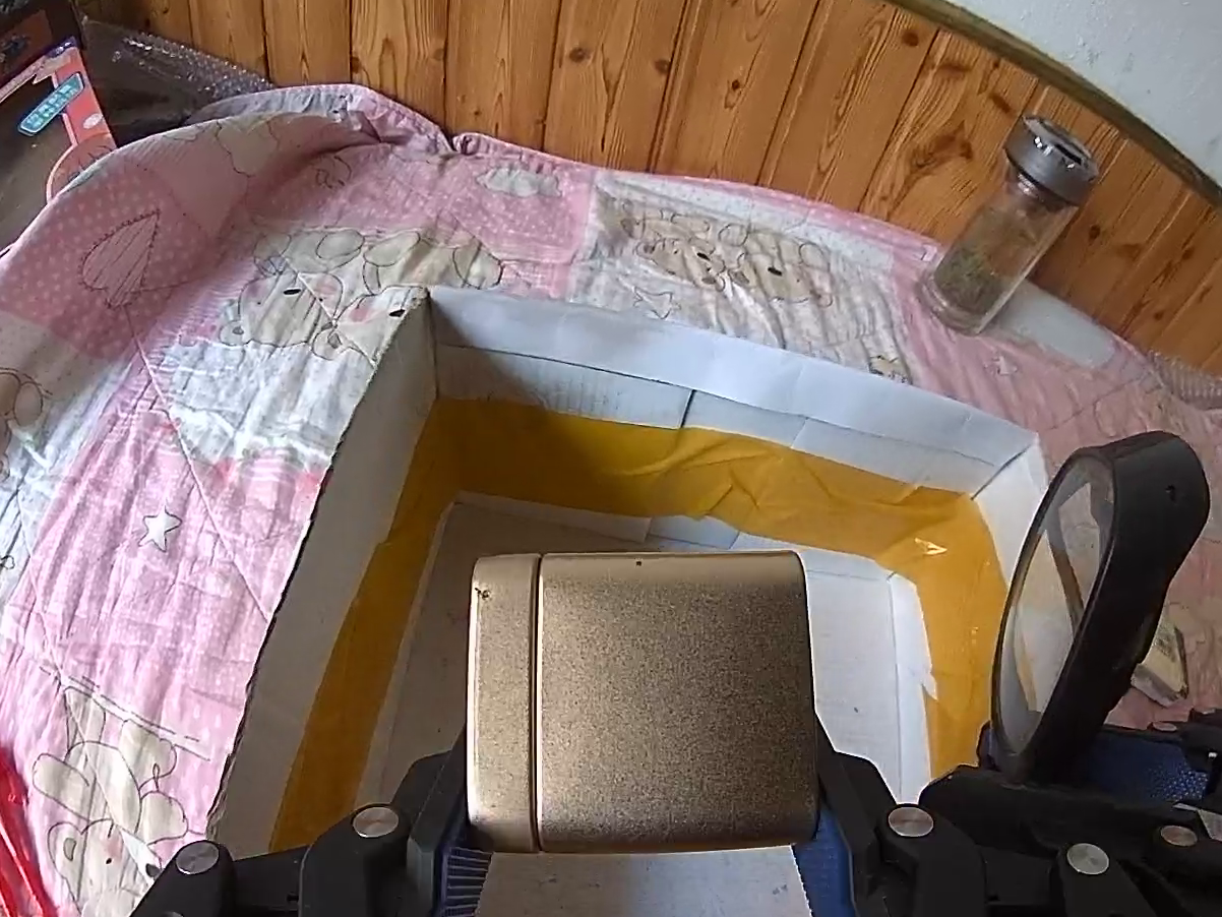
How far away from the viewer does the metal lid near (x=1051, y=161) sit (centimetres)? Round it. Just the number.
29

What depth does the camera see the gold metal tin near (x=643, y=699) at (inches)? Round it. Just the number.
3

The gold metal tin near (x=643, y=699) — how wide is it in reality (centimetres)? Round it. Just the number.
5

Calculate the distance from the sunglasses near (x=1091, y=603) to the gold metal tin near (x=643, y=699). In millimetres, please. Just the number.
75

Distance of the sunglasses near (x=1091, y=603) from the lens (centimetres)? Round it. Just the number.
8

